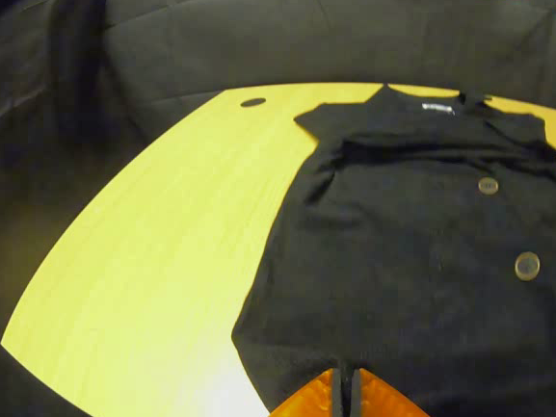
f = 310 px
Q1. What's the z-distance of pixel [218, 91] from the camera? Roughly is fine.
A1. 78 cm

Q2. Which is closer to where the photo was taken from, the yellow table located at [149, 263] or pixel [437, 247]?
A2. pixel [437, 247]

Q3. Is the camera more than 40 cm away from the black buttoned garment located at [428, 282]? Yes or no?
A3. no

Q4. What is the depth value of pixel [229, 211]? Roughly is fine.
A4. 33 cm

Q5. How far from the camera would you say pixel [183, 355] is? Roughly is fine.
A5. 21 cm

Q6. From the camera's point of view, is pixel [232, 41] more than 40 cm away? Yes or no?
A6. yes

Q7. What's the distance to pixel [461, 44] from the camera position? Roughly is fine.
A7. 52 cm

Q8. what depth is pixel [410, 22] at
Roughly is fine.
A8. 52 cm

